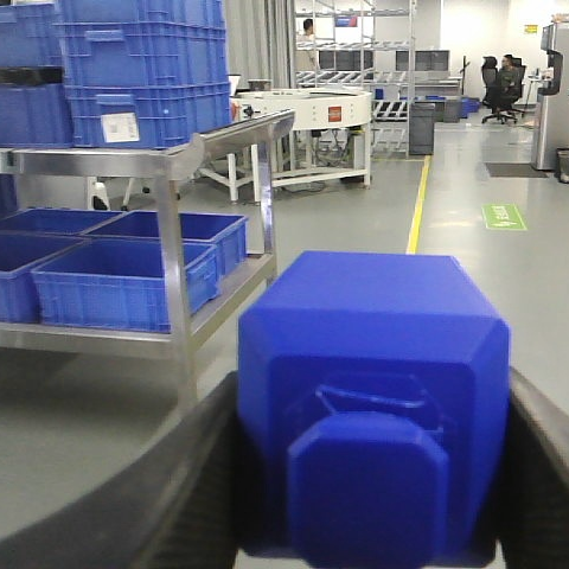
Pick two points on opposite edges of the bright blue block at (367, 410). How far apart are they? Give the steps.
Actual size ≈ 4.5 cm
Edges: (238, 408), (508, 413)
Size in the image = √((508 − 238)² + (413 − 408)²) = 270 px
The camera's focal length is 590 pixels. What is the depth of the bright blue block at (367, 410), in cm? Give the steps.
Depth = focal length × actual size ÷ size in the image = 590 × 4.5 ÷ 270 = 9.8 cm
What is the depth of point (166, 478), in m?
0.078
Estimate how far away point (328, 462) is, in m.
0.085
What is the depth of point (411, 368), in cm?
8.9
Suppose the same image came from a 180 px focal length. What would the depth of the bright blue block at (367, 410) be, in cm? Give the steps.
Depth = focal length × actual size ÷ size in the image = 180 × 4.5 ÷ 270 = 3.0 cm
